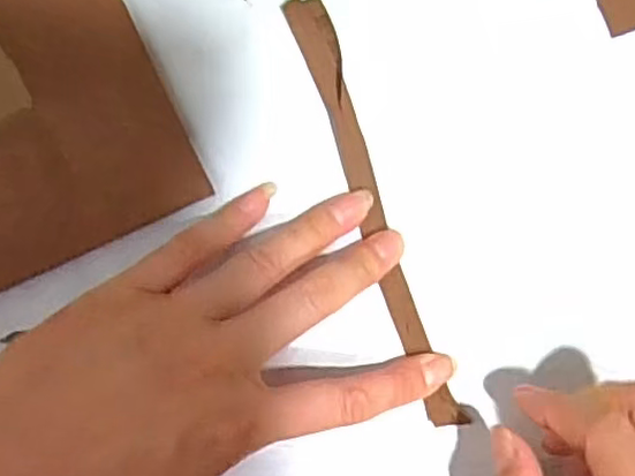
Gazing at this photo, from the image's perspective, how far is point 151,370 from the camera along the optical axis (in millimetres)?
245

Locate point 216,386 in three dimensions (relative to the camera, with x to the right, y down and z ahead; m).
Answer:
(-0.034, 0.050, 0.250)

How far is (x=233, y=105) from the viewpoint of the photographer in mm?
304

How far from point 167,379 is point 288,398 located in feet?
0.14

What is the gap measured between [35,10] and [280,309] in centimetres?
15.4

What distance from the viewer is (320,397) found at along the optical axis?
0.867 feet

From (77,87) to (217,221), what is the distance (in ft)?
0.25

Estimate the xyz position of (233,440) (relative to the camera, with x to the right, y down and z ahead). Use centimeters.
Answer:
(-2.8, 6.8, 24.8)

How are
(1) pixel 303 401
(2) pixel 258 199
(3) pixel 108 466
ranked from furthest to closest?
(2) pixel 258 199 > (1) pixel 303 401 > (3) pixel 108 466

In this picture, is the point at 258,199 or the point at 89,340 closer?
the point at 89,340

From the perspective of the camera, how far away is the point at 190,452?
0.790ft

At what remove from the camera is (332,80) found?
0.30m

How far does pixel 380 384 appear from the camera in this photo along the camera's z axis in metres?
0.27

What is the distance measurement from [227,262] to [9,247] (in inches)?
3.37

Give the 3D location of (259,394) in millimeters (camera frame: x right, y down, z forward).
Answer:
(-20, 54, 256)

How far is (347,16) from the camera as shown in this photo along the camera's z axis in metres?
0.31

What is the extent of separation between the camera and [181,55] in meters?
0.31

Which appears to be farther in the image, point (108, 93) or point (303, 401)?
point (108, 93)

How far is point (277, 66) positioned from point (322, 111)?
0.03 m

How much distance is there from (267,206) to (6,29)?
12.1cm

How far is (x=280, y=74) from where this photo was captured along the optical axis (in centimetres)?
30.7

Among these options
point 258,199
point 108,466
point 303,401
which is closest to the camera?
point 108,466

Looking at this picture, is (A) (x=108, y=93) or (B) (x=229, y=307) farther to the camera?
(A) (x=108, y=93)
